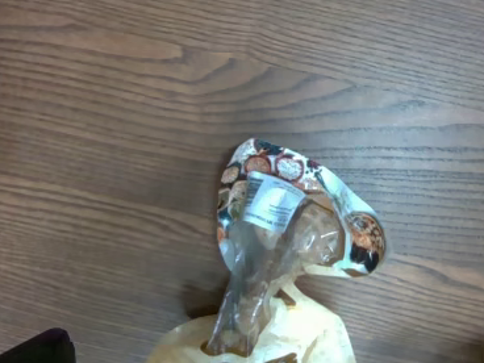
Hey, how wide's the white printed label @ <272, 200>? (Unit: millimetres) Format: JSON
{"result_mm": 34}
